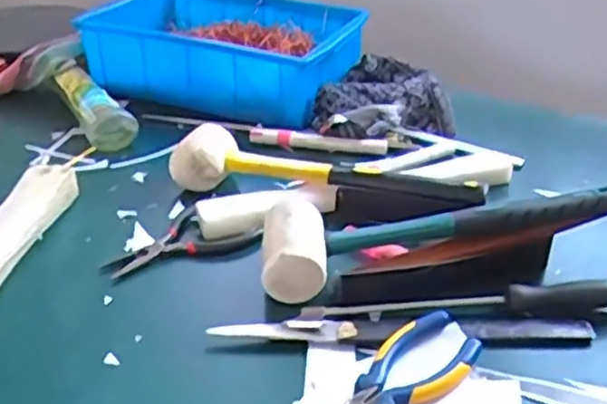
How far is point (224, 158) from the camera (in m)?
0.628
